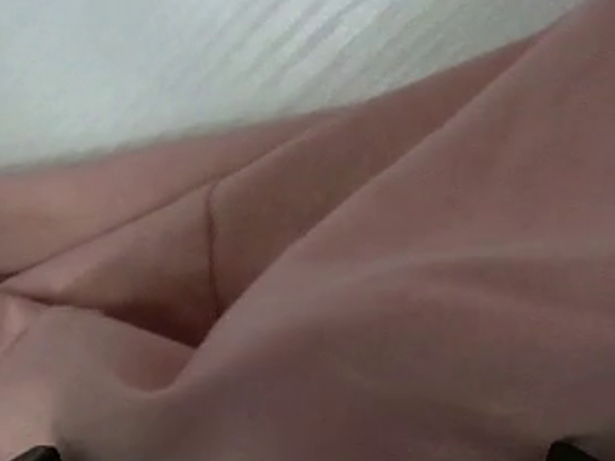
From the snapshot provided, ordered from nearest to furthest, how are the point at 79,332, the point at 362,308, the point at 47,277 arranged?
the point at 362,308
the point at 79,332
the point at 47,277

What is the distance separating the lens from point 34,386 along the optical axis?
15.5 cm

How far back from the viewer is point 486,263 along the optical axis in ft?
0.455

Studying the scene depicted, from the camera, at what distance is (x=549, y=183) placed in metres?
0.150

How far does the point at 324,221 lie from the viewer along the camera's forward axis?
0.157 meters

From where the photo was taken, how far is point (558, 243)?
0.142 m

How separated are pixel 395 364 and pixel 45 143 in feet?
0.340

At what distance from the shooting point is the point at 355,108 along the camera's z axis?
0.559 feet

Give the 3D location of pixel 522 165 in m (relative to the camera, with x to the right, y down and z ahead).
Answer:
(0.037, -0.011, 0.152)

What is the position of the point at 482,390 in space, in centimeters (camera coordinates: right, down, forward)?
(2.8, 2.6, 13.8)

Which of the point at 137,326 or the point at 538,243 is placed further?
the point at 137,326

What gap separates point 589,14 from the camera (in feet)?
0.498

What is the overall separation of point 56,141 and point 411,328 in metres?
0.101

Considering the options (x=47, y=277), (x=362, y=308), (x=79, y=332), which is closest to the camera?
(x=362, y=308)

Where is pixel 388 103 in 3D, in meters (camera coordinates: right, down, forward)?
(0.015, -0.023, 0.167)

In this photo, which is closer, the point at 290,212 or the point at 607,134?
the point at 607,134

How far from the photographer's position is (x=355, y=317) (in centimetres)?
13.8

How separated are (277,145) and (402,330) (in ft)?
0.178

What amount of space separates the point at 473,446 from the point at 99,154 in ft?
0.345

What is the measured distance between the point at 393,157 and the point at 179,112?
0.164 ft

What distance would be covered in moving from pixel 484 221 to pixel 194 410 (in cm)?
5.8

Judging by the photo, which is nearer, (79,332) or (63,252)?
(79,332)

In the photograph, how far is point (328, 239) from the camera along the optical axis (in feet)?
0.500
